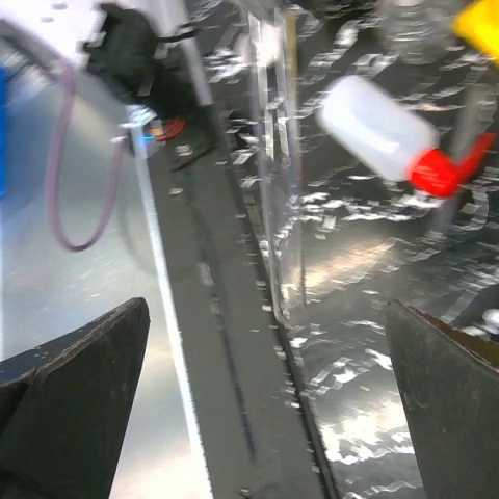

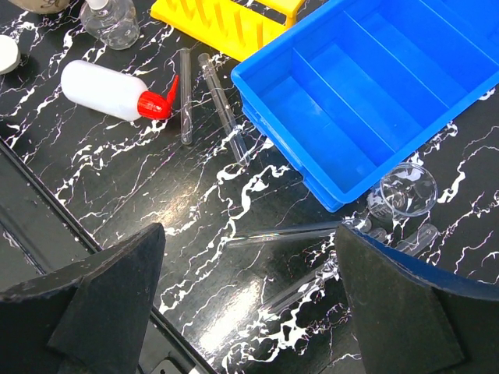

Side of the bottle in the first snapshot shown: right.
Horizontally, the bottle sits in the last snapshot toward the left.
